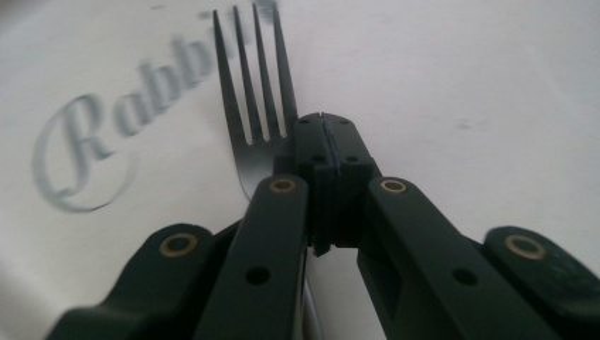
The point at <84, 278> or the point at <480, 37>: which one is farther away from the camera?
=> point at <480, 37>
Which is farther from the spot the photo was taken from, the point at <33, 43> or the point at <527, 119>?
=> point at <527, 119>
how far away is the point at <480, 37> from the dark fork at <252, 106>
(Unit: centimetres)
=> 9.4
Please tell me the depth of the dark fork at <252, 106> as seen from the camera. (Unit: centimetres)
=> 10.5
